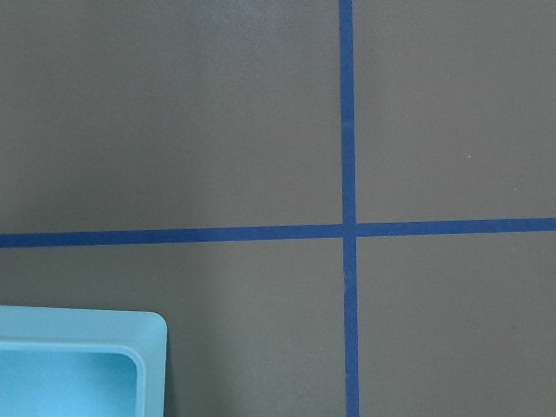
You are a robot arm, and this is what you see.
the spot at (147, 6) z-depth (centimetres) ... 33.3
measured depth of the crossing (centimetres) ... 34.6
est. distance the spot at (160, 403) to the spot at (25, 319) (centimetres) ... 10.6
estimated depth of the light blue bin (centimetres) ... 28.4
